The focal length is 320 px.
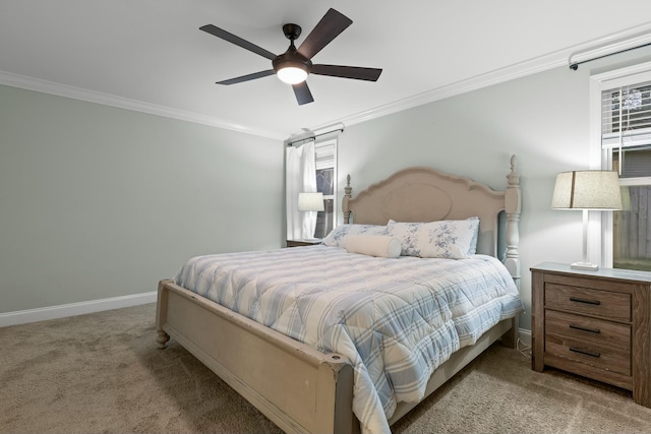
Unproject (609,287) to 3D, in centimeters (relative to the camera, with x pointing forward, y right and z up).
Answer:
(190, 171, -42)

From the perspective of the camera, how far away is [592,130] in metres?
2.42

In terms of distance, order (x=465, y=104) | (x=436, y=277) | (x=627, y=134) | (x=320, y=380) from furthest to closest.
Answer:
(x=465, y=104)
(x=627, y=134)
(x=436, y=277)
(x=320, y=380)

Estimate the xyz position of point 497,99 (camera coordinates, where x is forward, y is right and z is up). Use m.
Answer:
(2.93, 1.59, 1.09)

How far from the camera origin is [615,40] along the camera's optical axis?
2291 millimetres

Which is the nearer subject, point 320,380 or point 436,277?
point 320,380

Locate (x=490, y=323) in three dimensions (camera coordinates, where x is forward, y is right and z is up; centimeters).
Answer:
(208, 109, -70)

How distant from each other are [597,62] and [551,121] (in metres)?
0.48

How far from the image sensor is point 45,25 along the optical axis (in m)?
2.21

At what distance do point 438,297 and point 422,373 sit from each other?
459 mm

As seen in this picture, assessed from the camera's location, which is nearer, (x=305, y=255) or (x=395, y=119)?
(x=305, y=255)

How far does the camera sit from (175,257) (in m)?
4.02

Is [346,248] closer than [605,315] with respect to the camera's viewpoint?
No

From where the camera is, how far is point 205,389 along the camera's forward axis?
190 cm

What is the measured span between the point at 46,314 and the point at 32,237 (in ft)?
2.57

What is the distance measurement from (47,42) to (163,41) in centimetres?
90

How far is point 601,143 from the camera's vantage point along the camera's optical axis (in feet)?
7.88

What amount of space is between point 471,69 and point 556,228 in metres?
1.54

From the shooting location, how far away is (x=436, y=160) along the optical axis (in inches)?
132

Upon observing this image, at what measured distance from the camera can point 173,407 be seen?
1.73m

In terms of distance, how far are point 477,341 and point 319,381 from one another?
4.51 ft

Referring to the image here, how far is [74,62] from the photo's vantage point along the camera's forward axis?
8.96ft

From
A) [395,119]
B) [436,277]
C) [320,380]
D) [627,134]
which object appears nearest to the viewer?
[320,380]
